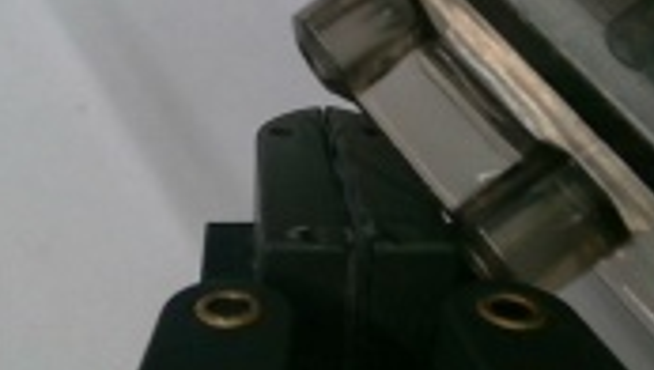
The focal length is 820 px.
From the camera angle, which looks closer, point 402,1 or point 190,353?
point 190,353

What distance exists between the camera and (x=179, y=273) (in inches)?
6.59

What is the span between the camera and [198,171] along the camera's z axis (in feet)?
0.57

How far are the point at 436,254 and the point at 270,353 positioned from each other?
0.063 ft

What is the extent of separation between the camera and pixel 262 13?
0.18m

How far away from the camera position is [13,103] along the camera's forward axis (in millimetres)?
187

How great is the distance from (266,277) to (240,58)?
0.365 ft

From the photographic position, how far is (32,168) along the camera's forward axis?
180mm

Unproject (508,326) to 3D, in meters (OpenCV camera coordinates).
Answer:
(0.015, 0.011, 0.070)

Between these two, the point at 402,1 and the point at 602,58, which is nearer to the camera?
the point at 402,1

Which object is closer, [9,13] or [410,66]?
[410,66]

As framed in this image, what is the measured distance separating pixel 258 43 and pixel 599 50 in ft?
0.23

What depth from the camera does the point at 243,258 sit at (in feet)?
0.29

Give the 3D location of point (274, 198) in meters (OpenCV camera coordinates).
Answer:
(-0.006, 0.001, 0.085)

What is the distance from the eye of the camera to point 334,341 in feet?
0.26

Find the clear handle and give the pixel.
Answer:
[459,130]

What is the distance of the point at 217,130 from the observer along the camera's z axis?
0.580 feet

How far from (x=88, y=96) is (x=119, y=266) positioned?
41mm
